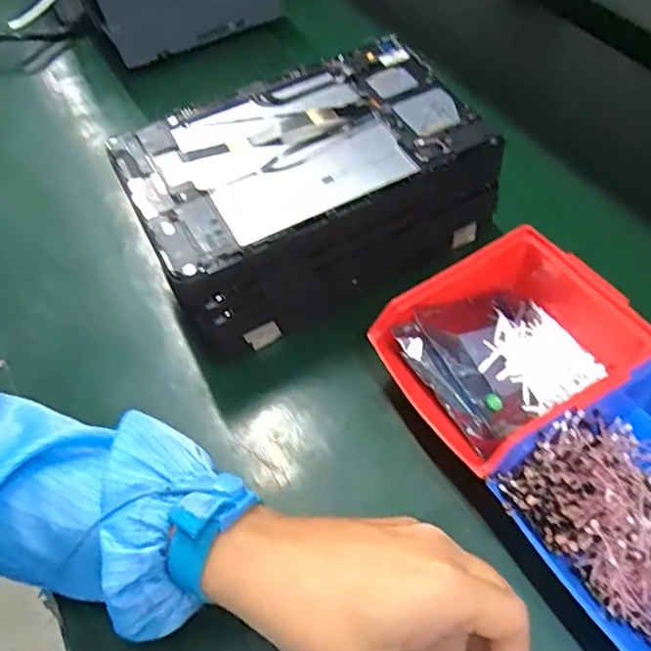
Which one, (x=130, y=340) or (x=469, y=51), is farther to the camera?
(x=469, y=51)

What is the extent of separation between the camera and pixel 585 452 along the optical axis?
12.60 inches

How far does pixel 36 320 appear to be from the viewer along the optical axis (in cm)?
46.7

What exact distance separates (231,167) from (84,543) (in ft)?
0.815

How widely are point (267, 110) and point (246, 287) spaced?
0.473 feet

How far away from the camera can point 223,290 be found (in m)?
0.373

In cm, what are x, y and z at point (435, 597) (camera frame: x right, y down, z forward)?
(4.6, 11.4, 24.9)

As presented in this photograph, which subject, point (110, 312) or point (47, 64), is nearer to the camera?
point (110, 312)

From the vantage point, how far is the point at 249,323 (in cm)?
40.9

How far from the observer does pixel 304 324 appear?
440 mm

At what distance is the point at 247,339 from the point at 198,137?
0.149 meters

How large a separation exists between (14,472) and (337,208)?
235mm

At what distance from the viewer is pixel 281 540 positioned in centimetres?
26.7

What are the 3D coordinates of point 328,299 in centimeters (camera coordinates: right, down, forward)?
(0.3, -1.9, 43.6)

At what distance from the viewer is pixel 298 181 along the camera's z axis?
15.45 inches

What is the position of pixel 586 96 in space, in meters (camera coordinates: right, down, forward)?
(0.691, -0.606, 1.564)

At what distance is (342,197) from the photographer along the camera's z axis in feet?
1.259

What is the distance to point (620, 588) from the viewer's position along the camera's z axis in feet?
1.017

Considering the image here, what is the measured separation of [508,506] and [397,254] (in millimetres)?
201

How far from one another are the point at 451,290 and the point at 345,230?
8.1 centimetres

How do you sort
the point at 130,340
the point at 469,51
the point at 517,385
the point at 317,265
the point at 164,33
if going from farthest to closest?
the point at 469,51 > the point at 164,33 > the point at 130,340 > the point at 317,265 > the point at 517,385

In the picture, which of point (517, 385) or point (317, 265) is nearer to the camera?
point (517, 385)

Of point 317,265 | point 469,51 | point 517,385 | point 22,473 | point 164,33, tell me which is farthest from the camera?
point 469,51
